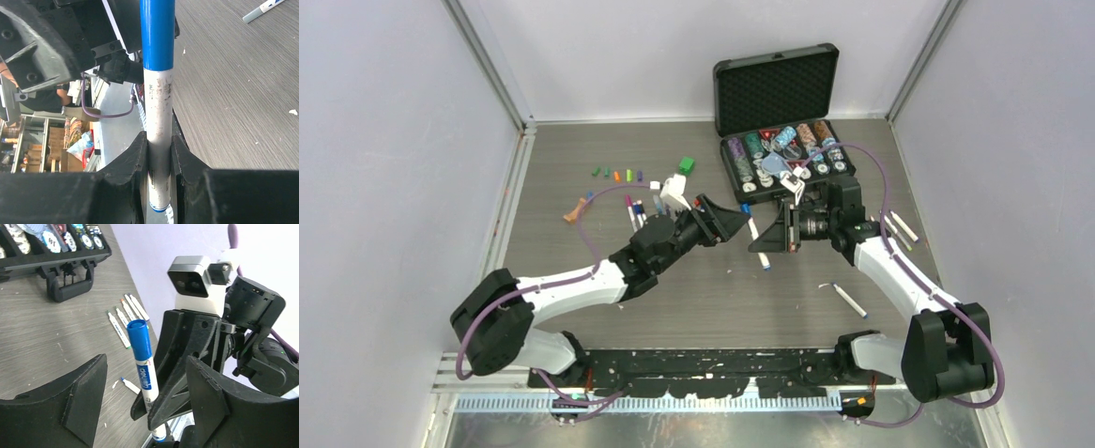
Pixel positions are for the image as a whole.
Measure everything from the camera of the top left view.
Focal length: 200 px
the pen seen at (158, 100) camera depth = 9.9 cm
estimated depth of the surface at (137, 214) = 6.9 cm
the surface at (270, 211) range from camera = 2.9 cm
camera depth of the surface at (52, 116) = 431.2 cm
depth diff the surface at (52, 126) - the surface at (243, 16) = 394.3 cm
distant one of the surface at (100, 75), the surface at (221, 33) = The surface at (100, 75)
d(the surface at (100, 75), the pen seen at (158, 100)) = 44.7 cm
